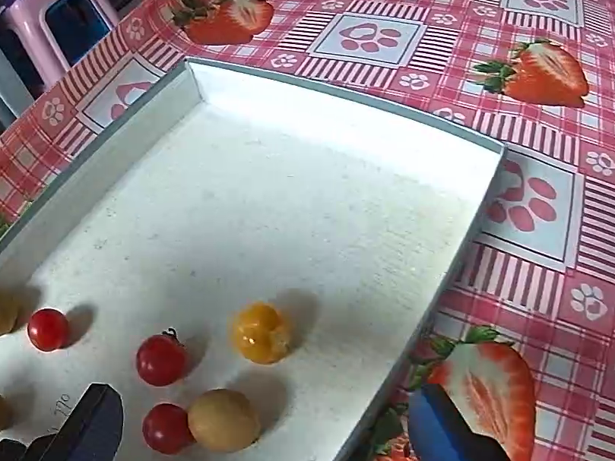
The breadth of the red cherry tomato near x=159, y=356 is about 2 centimeters.
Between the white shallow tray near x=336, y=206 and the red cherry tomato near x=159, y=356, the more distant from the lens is the white shallow tray.
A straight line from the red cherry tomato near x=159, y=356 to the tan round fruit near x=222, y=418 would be 4 centimeters long.
